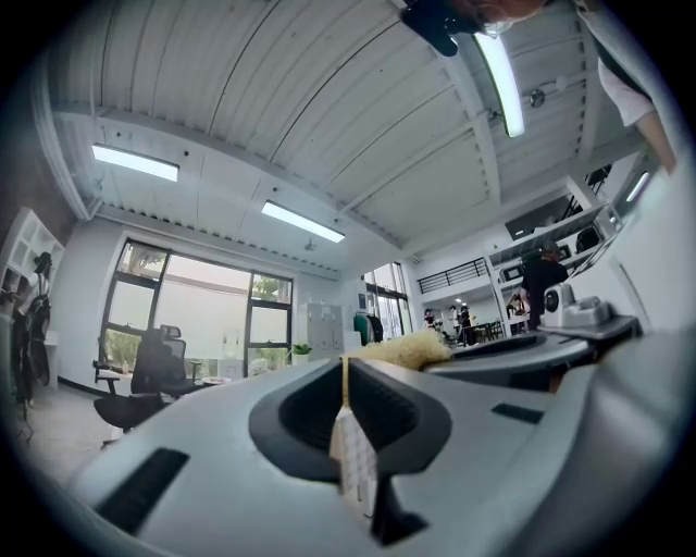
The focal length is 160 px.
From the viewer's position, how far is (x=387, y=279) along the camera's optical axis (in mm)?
6002

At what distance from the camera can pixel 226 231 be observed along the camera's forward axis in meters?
2.477

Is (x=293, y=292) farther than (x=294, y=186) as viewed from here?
Yes

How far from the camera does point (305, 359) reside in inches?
39.97

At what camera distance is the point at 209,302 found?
8.204 ft

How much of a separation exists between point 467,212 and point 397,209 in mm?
1308

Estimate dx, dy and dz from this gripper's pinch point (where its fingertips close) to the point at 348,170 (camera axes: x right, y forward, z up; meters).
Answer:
(0.036, 1.643, 1.337)

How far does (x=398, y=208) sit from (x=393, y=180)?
0.574 m

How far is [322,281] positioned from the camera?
424.4 cm

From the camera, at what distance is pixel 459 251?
211.00 inches

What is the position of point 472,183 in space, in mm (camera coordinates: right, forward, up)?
(1899, 1872, 1403)

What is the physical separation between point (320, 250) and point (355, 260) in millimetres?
967

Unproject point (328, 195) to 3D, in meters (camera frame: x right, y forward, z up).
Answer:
(-0.216, 2.079, 1.116)

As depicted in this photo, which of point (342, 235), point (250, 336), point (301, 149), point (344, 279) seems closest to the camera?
point (301, 149)

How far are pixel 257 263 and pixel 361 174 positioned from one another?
258.0cm

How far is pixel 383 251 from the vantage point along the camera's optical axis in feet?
11.708

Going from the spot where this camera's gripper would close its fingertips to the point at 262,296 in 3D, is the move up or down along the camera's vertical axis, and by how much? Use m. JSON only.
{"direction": "down", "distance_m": 0.360}

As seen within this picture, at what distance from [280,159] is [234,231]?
1659 millimetres

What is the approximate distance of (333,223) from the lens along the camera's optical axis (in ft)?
8.694

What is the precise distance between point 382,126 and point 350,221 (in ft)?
4.182

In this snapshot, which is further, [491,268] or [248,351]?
[248,351]

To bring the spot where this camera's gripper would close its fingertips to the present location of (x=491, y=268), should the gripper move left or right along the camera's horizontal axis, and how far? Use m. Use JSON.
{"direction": "right", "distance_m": 1.771}

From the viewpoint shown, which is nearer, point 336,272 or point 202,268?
point 202,268

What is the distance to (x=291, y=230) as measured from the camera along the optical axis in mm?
2712

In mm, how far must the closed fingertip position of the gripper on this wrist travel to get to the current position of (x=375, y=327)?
4497

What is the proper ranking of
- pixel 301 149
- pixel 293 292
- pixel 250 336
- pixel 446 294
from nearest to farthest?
pixel 301 149
pixel 250 336
pixel 293 292
pixel 446 294

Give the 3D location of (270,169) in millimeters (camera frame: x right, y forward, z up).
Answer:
(-803, 1486, 1167)
